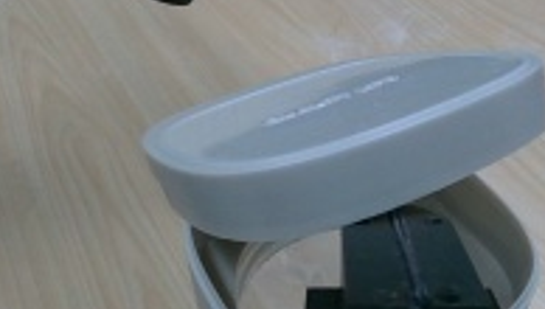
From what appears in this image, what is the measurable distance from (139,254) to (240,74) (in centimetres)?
13.6

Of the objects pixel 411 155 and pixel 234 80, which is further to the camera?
pixel 234 80

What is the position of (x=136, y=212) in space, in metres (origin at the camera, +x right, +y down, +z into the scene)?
(-0.062, 0.027, 0.290)

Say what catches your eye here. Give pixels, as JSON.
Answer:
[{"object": "raised lid", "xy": [349, 139]}]

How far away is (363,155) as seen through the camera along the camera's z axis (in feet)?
0.31

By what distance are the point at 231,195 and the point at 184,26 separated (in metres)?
0.32

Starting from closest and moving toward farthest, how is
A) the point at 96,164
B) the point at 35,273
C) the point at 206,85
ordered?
the point at 35,273 → the point at 96,164 → the point at 206,85

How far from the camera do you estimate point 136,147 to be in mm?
322

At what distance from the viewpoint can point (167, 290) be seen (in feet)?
0.84

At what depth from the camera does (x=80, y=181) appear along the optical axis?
12.10 inches

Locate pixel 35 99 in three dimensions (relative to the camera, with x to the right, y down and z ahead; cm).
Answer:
(-12.9, -2.9, 35.6)

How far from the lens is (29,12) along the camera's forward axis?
1.388 ft

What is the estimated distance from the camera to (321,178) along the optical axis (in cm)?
9.4

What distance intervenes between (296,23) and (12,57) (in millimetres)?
172

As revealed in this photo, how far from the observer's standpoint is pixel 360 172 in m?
0.09

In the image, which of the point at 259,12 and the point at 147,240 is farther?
the point at 259,12

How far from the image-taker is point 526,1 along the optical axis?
41.5 cm
